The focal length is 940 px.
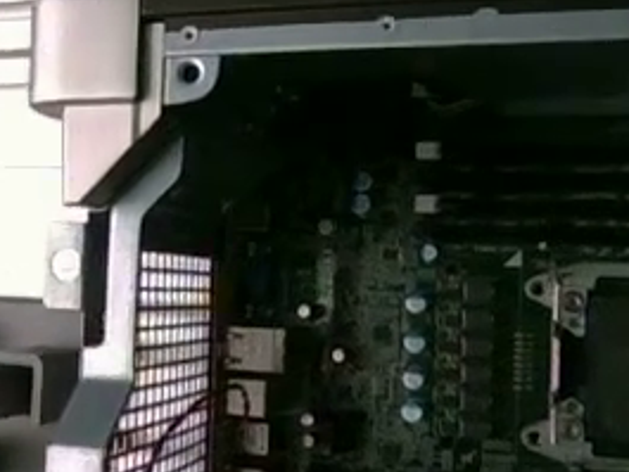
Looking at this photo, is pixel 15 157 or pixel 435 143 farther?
pixel 15 157

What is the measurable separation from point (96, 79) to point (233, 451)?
156 millimetres

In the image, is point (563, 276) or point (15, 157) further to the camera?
point (15, 157)

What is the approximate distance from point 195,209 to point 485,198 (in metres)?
0.110

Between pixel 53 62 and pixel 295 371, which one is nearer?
pixel 53 62

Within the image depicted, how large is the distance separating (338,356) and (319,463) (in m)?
0.040

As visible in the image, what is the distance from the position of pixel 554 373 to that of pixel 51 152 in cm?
21.7

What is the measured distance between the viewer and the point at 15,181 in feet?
1.282

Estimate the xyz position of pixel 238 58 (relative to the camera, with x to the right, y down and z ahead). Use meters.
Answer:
(-0.018, -0.042, 0.223)

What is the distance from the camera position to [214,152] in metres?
0.258

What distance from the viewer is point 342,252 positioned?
0.343 metres

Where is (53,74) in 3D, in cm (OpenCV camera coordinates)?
(-6.6, -4.0, 23.4)

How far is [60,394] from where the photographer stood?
14.11 inches

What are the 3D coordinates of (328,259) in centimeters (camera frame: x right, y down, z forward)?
(0.5, 0.9, 34.4)

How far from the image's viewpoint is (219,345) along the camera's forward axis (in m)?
0.325

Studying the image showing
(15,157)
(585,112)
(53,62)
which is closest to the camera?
(53,62)

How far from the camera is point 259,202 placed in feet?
1.093

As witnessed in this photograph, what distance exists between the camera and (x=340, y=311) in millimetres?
342

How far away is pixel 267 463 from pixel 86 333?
117mm

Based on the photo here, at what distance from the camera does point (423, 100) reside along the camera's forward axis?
320mm

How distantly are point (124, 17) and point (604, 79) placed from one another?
0.420 ft

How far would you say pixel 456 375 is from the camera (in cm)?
33.0

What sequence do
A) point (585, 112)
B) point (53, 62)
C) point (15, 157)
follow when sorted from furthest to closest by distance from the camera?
point (15, 157) > point (585, 112) > point (53, 62)
